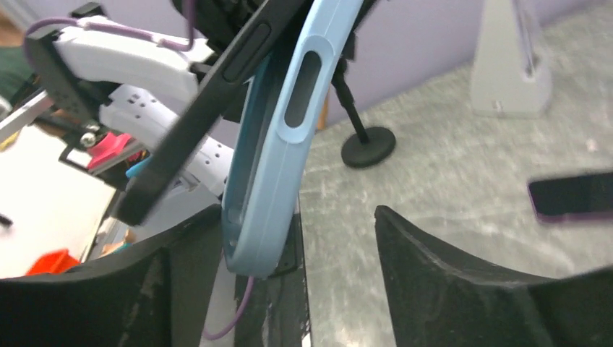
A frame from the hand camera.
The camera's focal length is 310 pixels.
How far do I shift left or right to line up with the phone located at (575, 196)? right 0.322 meters
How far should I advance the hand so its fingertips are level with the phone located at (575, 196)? 0.137 meters
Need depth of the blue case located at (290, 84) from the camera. 0.075 meters
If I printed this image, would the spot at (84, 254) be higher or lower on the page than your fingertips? lower
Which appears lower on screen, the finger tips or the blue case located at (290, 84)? the finger tips
